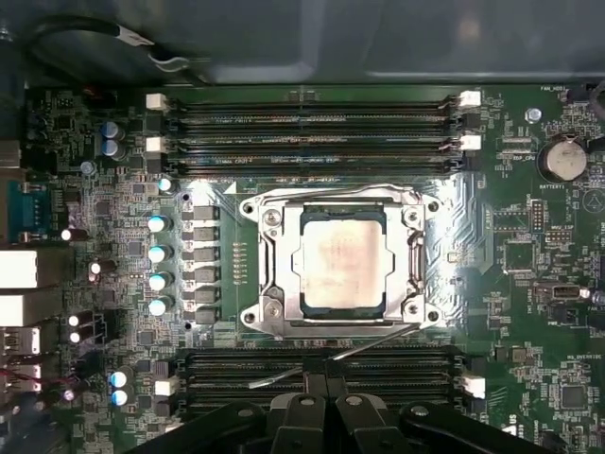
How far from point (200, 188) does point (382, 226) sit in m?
0.095

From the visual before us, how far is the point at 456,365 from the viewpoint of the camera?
0.610 ft

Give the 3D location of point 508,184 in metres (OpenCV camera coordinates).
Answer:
(0.108, -0.025, 0.194)

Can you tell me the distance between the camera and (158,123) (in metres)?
0.175

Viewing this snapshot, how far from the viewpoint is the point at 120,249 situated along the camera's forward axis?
0.638 feet

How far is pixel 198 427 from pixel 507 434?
0.080 metres

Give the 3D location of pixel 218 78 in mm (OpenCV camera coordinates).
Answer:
(-42, -78, 191)

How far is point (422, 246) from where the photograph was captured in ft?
0.622

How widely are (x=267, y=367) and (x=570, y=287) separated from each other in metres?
0.157

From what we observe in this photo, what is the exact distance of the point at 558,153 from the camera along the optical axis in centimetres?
18.8

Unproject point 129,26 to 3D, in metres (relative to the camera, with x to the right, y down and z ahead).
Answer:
(-0.067, -0.081, 0.145)

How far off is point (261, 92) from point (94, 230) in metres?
0.113

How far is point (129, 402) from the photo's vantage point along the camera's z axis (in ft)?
0.625

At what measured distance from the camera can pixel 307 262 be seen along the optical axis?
0.187 metres

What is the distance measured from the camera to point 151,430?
0.195m

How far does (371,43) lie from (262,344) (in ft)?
0.497

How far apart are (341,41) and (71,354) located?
20.3cm

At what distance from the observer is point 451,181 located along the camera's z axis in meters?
0.194
